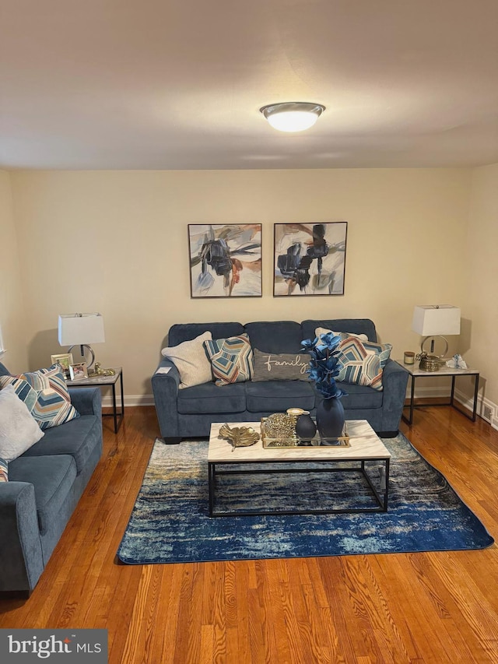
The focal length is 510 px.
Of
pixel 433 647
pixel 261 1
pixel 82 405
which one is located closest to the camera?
pixel 261 1

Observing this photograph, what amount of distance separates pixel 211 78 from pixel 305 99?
22.0 inches

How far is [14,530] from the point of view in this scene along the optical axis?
2.47 m

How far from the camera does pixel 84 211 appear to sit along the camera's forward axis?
5.11 meters

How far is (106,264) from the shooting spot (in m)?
5.21

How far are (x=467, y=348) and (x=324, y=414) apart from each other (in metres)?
2.59

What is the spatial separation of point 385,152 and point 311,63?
2.42 metres

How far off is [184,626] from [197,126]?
2704mm

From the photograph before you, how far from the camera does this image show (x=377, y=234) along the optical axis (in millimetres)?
5301

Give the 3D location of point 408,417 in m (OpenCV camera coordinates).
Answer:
(1.59, 0.85, 5.02)

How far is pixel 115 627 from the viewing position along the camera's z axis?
2.45 meters

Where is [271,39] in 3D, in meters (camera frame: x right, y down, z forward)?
(0.08, -0.96, 1.66)

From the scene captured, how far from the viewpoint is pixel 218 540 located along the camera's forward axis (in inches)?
122

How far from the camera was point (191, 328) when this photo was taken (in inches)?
200

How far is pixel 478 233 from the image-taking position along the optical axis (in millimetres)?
5156

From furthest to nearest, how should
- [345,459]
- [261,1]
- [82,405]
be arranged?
[82,405]
[345,459]
[261,1]

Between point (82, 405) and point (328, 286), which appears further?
point (328, 286)

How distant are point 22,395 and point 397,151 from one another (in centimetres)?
341

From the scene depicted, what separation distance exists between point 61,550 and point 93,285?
2.88m

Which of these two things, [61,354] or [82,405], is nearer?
[82,405]

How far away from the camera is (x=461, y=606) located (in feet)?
8.45

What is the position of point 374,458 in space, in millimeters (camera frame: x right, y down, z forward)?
(817, 820, 3289)
